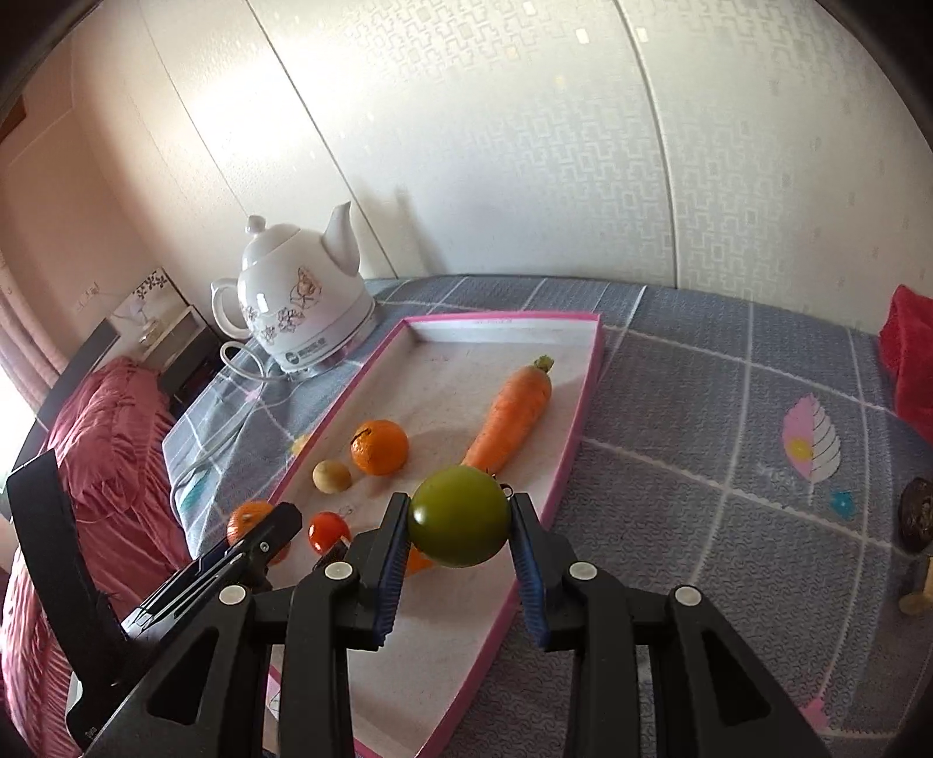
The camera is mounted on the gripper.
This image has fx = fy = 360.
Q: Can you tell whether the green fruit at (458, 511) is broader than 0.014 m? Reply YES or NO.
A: YES
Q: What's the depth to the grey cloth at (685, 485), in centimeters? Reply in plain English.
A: The depth of the grey cloth at (685, 485) is 16.4 cm.
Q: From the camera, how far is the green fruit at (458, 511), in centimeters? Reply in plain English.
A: From where the picture was taken, the green fruit at (458, 511) is about 10.3 cm away.
